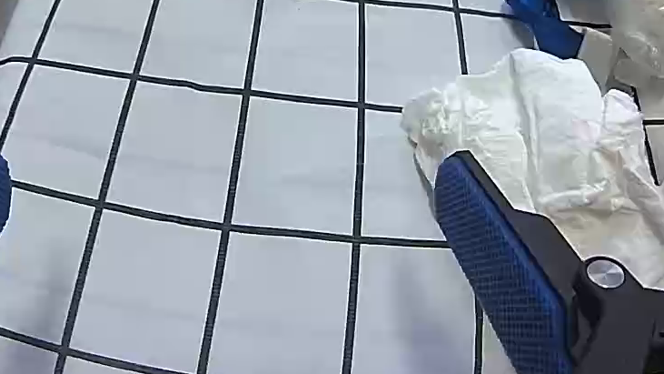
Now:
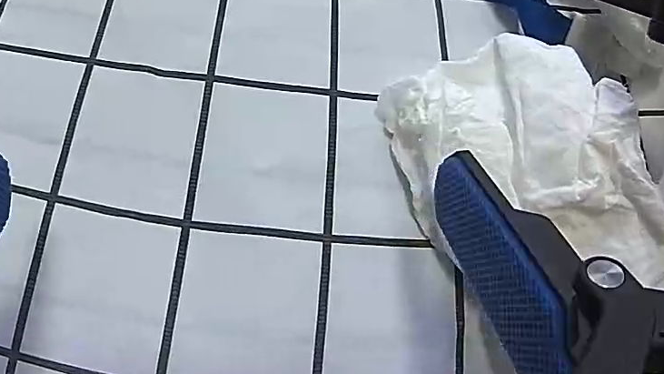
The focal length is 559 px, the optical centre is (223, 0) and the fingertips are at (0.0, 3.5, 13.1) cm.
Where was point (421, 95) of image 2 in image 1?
[442, 106]
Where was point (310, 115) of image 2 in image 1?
[339, 126]
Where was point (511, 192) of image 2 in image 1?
[523, 195]
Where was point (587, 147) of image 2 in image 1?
[595, 154]
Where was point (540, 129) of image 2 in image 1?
[552, 138]
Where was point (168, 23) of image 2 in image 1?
[205, 41]
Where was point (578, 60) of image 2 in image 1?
[588, 73]
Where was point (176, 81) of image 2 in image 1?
[215, 95]
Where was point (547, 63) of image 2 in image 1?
[559, 76]
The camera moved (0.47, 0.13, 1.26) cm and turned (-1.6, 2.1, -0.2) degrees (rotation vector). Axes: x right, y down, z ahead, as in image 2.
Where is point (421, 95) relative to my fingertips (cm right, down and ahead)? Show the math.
In image 1: (442, 106)
Lens distortion: too large to triangulate
Depth by eye ~ 16.0 cm
Right of the camera ~ 6.0 cm
Down from the camera ~ 2.9 cm
Offset = (right, down, depth) - fingertips = (6.0, 2.9, 16.0) - (0.0, 3.5, 13.1) = (6.0, -0.6, 2.9) cm
Between the fingers? no
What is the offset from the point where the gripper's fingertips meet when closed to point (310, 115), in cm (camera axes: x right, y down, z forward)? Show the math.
In image 1: (339, 126)
Lens distortion: small
Corrected for the turn = (339, 126) rotated by (1.6, -2.1, 0.2) degrees = (317, 109)
Disparity in x = 317 - 310 = 7 px, too small to triangulate
Depth by eye ~ 16.5 cm
Right of the camera = (x - centre x) * depth / focal length = (310 - 223) * 16.5 / 559 = 2.6 cm
Down from the camera = (y - centre y) * depth / focal length = (115 - 0) * 16.5 / 559 = 3.4 cm
Offset = (right, down, depth) - fingertips = (2.6, 3.4, 16.5) - (0.0, 3.5, 13.1) = (2.6, -0.1, 3.4) cm
Between the fingers? no
